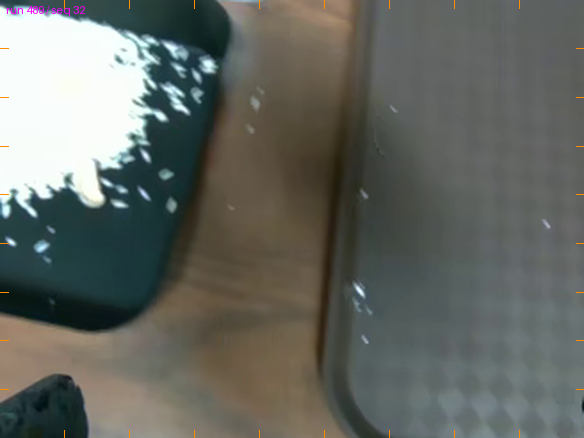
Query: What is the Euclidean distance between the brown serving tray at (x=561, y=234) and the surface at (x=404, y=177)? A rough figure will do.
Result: about 10 centimeters
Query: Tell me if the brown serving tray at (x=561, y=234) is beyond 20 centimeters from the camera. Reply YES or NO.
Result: YES
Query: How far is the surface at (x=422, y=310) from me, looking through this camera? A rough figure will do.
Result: about 31 centimeters
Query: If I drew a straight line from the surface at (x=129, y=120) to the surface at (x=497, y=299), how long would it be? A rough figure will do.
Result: about 23 centimeters
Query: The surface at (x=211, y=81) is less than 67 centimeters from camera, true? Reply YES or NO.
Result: YES
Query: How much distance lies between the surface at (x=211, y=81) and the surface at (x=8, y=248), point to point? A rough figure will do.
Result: about 14 centimeters
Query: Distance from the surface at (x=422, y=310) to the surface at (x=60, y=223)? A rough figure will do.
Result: about 20 centimeters
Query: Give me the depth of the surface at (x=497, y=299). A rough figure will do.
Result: about 31 centimeters
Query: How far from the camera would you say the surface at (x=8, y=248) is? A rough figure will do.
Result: about 30 centimeters
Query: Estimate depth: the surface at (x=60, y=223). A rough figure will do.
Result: about 31 centimeters
